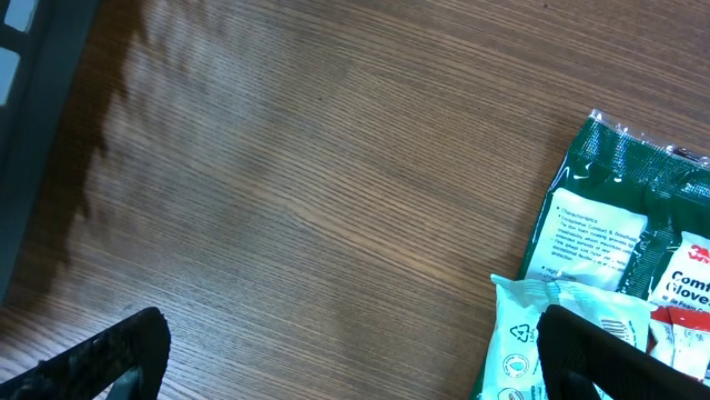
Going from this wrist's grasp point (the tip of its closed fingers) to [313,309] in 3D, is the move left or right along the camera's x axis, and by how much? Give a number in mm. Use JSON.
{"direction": "left", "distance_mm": 25}

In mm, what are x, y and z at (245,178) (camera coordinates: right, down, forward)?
(-67, -14, 218)

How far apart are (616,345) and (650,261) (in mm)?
169

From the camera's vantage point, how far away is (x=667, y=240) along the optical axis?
199mm

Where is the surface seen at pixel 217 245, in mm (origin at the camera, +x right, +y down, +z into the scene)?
(-84, 27, 219)

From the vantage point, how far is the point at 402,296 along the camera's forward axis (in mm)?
216

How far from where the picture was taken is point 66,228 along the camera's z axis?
0.22m

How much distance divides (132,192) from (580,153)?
0.27 meters

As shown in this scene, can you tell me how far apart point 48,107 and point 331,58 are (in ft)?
0.57

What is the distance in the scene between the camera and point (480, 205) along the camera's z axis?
21.4 centimetres

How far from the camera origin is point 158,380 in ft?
0.29

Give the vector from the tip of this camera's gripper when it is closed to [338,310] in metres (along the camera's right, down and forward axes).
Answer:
(-0.009, 0.032, 0.122)

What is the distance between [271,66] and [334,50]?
0.04 m

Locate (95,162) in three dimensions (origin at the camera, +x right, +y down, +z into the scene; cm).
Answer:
(-16.1, -2.4, 22.1)

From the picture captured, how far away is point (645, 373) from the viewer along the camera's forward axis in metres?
0.06

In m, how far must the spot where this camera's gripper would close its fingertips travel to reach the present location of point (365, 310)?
0.13

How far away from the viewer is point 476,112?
0.21m

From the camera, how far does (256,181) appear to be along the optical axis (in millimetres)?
218

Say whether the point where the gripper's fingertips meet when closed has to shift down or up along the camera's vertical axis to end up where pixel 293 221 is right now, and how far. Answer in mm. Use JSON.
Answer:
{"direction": "up", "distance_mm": 21}

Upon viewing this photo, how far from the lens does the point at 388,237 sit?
0.22 m

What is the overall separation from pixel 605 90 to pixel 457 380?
194mm

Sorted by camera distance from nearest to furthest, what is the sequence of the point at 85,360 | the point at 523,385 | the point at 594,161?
the point at 85,360 → the point at 523,385 → the point at 594,161

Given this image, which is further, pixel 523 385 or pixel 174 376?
pixel 174 376

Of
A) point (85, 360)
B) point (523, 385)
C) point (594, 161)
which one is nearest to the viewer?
point (85, 360)

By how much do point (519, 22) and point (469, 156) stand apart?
0.08 meters

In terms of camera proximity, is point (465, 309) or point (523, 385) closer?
point (523, 385)
